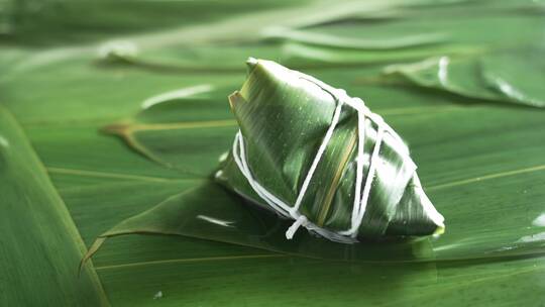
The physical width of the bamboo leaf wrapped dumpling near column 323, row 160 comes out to 5.9cm.
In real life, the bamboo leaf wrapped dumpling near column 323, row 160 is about 9.5cm long.
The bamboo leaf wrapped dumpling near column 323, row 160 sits 39.0cm from the camera.
